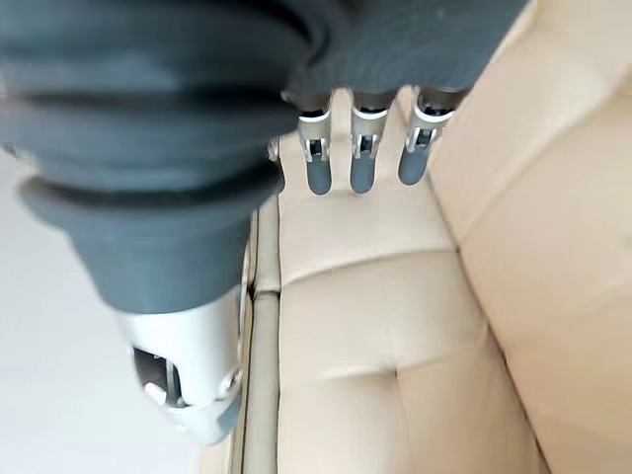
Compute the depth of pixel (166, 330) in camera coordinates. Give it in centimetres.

Roughly 6.5cm.

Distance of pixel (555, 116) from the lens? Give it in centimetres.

Pixel (555, 116) sits about 39.4cm away.

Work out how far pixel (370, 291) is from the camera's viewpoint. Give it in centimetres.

Looks like 57.1cm.

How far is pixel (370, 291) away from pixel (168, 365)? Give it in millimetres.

I get 520mm.

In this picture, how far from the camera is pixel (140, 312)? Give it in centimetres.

It's roughly 6.2cm from the lens.

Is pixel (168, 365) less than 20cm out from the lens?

Yes.

